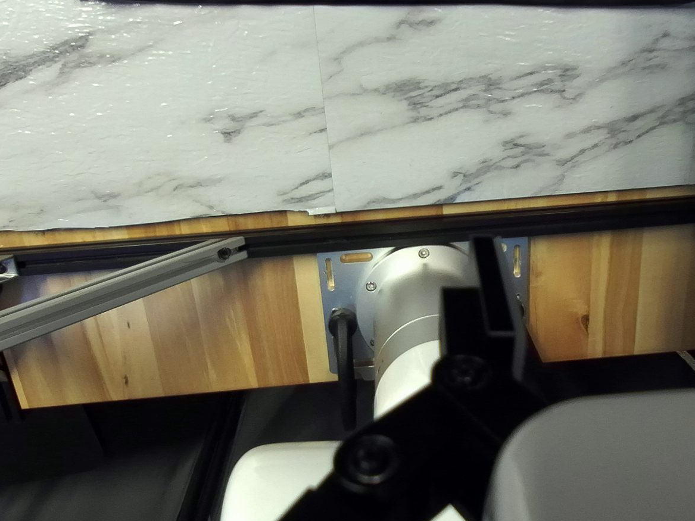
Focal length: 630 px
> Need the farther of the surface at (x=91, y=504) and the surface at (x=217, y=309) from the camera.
surface at (x=91, y=504)
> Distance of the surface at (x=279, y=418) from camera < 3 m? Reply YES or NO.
YES
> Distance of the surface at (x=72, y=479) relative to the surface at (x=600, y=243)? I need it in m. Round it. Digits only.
0.85
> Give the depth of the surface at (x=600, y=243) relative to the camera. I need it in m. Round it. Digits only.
0.54
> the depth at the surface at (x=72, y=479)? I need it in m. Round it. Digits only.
1.00
